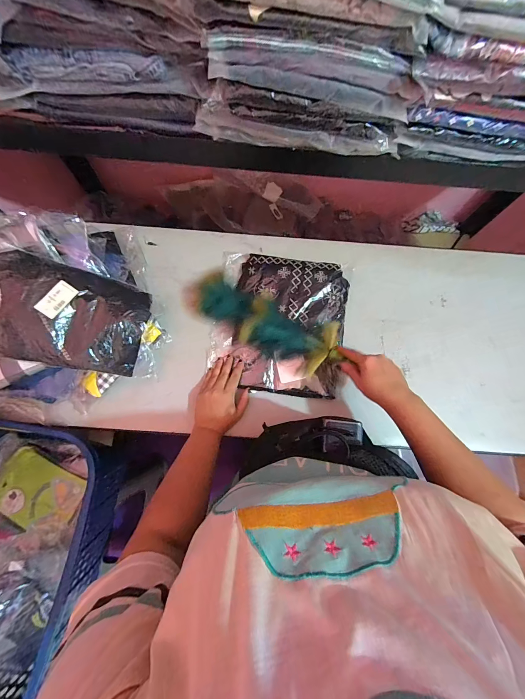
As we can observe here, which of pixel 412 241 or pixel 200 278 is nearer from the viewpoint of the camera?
pixel 200 278

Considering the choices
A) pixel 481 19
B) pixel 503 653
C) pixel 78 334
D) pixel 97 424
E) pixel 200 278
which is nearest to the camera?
pixel 503 653

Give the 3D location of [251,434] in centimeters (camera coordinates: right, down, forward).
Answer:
(-2.3, 17.1, 58.4)

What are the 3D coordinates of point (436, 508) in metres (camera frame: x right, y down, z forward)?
(0.142, 0.130, 0.237)

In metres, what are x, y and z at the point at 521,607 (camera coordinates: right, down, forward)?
(0.156, 0.155, 0.175)

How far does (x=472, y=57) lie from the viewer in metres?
0.349

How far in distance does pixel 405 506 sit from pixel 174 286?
564mm

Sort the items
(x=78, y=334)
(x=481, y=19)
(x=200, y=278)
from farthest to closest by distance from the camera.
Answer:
1. (x=200, y=278)
2. (x=78, y=334)
3. (x=481, y=19)

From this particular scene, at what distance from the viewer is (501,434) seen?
0.568m

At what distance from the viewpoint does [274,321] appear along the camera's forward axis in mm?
580

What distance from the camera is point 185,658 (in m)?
0.172

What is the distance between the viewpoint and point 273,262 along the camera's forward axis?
0.622m

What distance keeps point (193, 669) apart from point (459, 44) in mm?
627

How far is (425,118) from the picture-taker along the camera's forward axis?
0.413 metres

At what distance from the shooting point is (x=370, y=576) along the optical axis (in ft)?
0.653

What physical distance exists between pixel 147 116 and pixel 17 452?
84.3 centimetres

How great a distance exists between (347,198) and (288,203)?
25.3 centimetres

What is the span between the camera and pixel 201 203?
106.2cm

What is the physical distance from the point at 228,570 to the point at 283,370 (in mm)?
389

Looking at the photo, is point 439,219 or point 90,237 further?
point 439,219

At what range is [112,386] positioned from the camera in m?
0.560

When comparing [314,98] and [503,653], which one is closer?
[503,653]

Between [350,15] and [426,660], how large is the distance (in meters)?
0.552
